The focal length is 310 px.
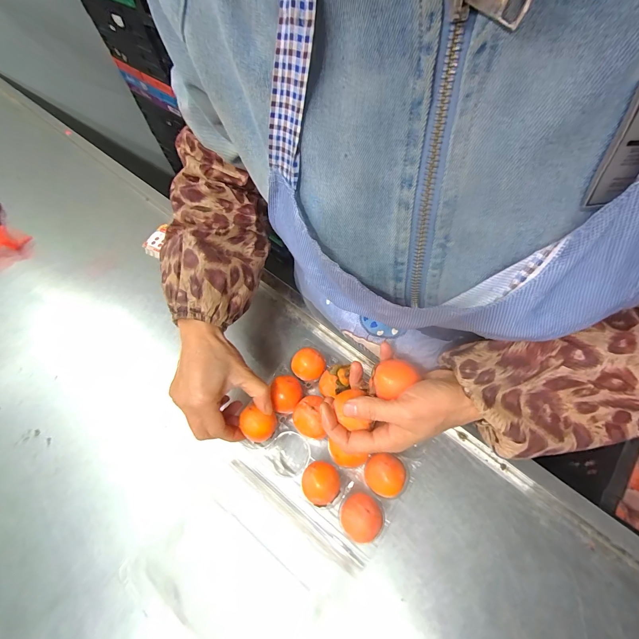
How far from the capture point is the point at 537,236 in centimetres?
14.4

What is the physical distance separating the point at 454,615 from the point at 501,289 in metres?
0.32

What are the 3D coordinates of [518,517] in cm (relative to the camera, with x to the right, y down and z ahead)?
(20.3, 20.2, 31.4)

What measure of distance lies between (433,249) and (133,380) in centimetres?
39.7

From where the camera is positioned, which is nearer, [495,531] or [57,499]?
[495,531]

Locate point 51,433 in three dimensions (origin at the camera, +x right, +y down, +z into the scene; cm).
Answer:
(-33.6, 14.3, 38.8)

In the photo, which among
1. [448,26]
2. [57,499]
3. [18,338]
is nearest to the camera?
[448,26]

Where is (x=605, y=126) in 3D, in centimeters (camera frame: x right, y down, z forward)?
(11.0, -7.4, 11.9)

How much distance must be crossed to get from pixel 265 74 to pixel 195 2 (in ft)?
0.19

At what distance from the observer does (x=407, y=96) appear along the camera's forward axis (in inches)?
5.56

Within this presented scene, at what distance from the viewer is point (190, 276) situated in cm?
31.0

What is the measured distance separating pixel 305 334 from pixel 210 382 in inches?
6.28

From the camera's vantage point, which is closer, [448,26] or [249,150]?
[448,26]

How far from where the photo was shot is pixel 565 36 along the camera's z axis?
0.11 m

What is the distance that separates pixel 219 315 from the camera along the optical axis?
0.32 m

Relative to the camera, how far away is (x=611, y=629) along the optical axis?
27.1 centimetres

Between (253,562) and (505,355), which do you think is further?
(253,562)

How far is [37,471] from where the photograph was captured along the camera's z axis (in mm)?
369

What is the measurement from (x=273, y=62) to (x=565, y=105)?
5.43 inches

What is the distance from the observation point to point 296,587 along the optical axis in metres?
0.31

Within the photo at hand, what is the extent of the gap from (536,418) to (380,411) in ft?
0.37

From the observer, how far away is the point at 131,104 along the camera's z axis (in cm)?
131.9

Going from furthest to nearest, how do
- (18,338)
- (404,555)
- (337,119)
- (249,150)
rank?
(18,338)
(404,555)
(249,150)
(337,119)
